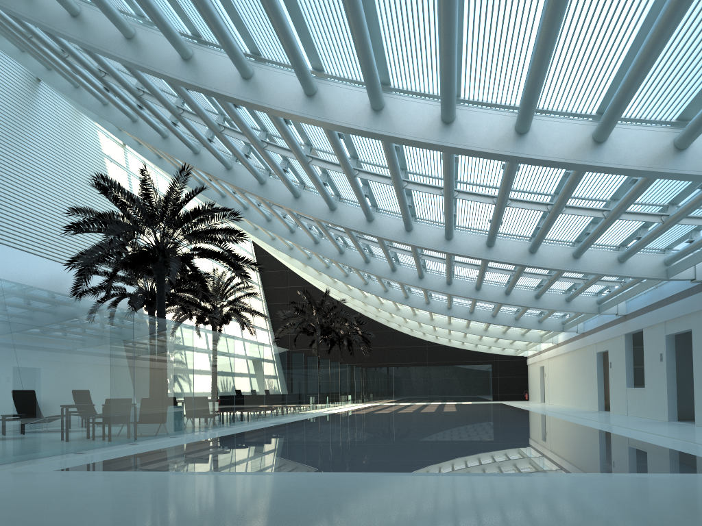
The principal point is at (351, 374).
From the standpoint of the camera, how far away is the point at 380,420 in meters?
19.6

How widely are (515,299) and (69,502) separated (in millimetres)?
16602

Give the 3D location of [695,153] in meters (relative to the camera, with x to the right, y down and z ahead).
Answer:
(4.21, -2.70, 7.31)

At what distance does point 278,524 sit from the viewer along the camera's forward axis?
431 cm

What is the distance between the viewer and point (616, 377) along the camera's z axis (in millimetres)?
20289

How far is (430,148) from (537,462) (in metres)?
4.44

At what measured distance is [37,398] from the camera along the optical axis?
30.2 feet

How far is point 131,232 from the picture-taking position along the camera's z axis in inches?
595

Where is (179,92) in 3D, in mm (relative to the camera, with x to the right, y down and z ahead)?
(-2915, -4779, 10144)

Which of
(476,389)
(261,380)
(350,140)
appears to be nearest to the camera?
(350,140)

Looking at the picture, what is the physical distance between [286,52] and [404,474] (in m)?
5.19

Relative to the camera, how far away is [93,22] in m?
8.68

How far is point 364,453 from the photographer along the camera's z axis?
9.56 m

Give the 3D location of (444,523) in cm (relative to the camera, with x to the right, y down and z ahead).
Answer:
(66, 106, 423)

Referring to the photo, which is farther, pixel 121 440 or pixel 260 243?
pixel 260 243

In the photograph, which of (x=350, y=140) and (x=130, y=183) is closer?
(x=350, y=140)

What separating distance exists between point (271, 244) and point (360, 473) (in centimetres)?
2166

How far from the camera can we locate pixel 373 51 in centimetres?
727

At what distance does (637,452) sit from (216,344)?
1106 cm

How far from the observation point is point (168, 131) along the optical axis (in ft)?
49.5

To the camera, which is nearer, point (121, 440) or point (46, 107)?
point (121, 440)

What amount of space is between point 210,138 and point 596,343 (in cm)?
1634

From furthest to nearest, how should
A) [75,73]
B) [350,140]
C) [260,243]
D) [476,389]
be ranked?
[476,389] → [260,243] → [75,73] → [350,140]
